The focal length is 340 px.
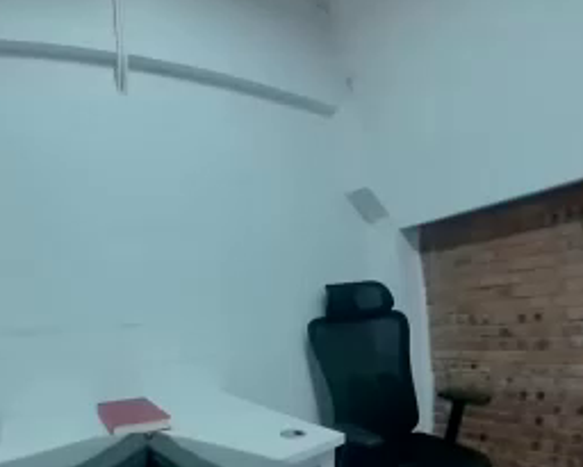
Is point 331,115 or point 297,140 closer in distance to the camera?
point 297,140

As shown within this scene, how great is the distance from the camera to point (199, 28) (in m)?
1.522

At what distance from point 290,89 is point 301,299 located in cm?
104.5

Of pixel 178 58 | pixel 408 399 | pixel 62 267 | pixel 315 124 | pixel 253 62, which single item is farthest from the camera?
pixel 315 124

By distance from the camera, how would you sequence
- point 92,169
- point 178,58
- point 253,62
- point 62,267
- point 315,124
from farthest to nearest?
point 315,124, point 253,62, point 178,58, point 92,169, point 62,267

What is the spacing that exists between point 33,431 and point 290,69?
198.5cm

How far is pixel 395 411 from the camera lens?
148.7 centimetres

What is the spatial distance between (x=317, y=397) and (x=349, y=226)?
873mm

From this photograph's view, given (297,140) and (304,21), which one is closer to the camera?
(297,140)

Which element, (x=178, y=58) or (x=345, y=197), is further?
(x=345, y=197)

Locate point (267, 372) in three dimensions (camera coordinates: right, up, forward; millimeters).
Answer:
(-74, -567, 1383)

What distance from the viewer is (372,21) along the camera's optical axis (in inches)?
80.56

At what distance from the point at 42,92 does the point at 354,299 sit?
157.4 cm

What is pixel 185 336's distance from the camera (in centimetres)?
117.4

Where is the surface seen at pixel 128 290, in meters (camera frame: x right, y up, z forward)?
(-0.540, -0.191, 1.067)

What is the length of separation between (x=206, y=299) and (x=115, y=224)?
17.53 inches

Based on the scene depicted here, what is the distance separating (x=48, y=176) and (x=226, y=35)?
1146 millimetres

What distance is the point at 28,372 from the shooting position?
0.779 meters

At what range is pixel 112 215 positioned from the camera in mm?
1088

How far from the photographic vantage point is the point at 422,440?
1.411 metres

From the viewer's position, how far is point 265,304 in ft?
4.740

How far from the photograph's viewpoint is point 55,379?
83.2 centimetres

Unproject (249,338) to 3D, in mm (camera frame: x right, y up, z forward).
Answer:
(-152, -417, 1356)
